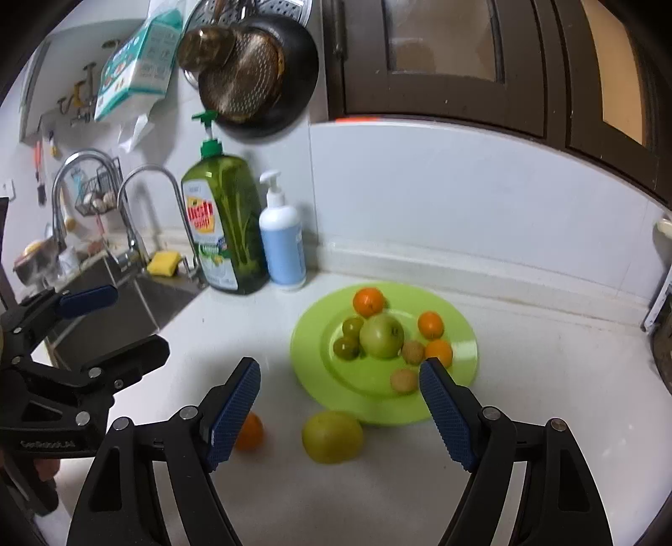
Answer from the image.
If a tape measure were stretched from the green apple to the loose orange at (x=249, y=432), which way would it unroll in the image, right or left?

left

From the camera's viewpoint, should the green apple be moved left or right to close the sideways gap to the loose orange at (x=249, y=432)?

left

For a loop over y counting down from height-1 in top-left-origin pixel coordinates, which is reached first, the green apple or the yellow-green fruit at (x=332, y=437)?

the yellow-green fruit

